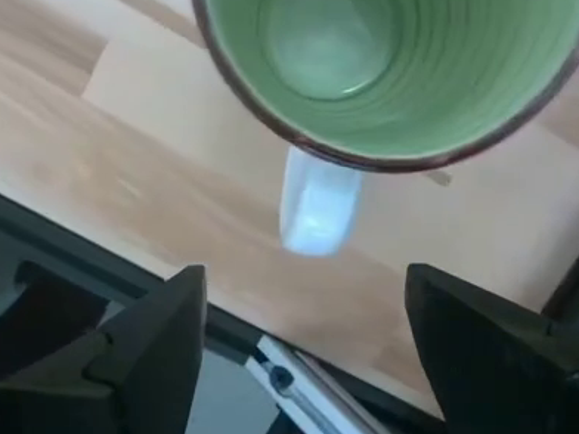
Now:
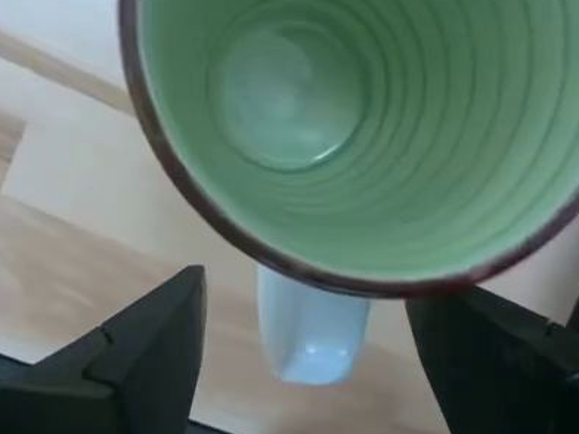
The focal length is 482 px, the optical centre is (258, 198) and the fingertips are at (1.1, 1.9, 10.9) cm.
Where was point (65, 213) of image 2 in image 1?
[132, 119]
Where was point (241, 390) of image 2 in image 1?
[260, 285]
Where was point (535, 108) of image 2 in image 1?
[521, 41]
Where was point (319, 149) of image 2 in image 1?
[352, 83]
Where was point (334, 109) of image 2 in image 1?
[368, 49]
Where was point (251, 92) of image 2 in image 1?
[296, 30]
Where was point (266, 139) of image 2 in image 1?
[307, 71]
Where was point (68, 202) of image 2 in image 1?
[136, 108]
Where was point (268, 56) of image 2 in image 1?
out of view
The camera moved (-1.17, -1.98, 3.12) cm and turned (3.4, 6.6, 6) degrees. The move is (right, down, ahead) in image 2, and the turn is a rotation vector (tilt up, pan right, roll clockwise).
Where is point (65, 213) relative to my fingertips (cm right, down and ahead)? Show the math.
In image 1: (132, 119)
Lens distortion: small
With the camera's turn undone = (132, 119) rotated by (-3.4, -6.6, -6) degrees = (65, 163)
Parallax in y = 163 − 213 = -50 px
Pixels from centre = 163 − 198 = -35 px
Depth = (focal length × move down − pixels from centre × move ahead) / parallax = (482 × (-1.98) − (-35) × 3.12) / (-50) = (-954.36 − (-109.2)) / (-50) = -845.16 / (-50) = 16.9 cm
Right of the camera = (x − centre x) × depth / focal length = (65 − 258) × 16.9 / 482 = -6.8 cm
Down from the camera = (y − centre y) × depth / focal length = (213 − 198) × 16.9 / 482 = 0.5 cm
Offset = (right, down, depth) − fingertips = (-6.8, 0.5, 16.9) − (1.1, 1.9, 10.9) = (-7.9, -1.4, 6.0) cm
If I closed now, would that point be between the fingertips? no
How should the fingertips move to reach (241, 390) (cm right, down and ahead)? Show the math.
In image 1: (260, 285)
Lens distortion: small
With the camera's turn undone = (260, 285) rotated by (-3.4, -6.6, -6) degrees = (215, 318)
Parallax in y = 318 − 390 = -72 px
Pixels from centre = 318 − 198 = 120 px
Depth = (focal length × move down − pixels from centre × move ahead) / parallax = (482 × (-1.98) − 120 × 3.12) / (-72) = (-954.36 − 374.4) / (-72) = -1328.76 / (-72) = 18.5 cm
Right of the camera = (x − centre x) × depth / focal length = (241 − 258) × 18.5 / 482 = -0.7 cm
Down from the camera = (y − centre y) × depth / focal length = (390 − 198) × 18.5 / 482 = 7.4 cm
Offset = (right, down, depth) − fingertips = (-0.7, 7.4, 18.5) − (1.1, 1.9, 10.9) = (-1.8, 5.5, 7.6) cm
If I closed now, would that point be between the fingertips? no
